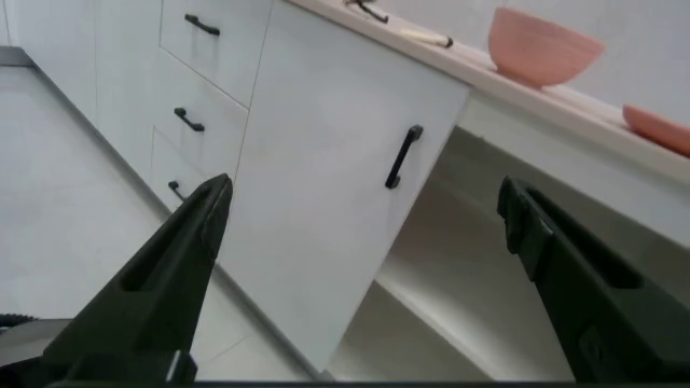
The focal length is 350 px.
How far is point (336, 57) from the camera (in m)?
0.539
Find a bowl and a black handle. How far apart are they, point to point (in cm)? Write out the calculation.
Bowl: pixel (542, 53), depth ≈ 41.6 cm
Black handle: pixel (190, 17), depth ≈ 74.6 cm
Gap across the image ≈ 59.9 cm
Depth gap = 74.6 − 41.6 = 33.0 cm
Straight-line distance = √(gap across the image² + depth gap²) = √(59.9² + 33.0²) = 68.4 cm
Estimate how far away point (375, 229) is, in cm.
56.4
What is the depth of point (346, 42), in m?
0.520
